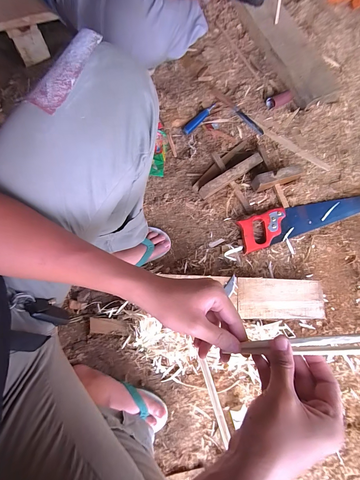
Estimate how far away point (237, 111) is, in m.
0.763
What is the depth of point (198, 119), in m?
0.750
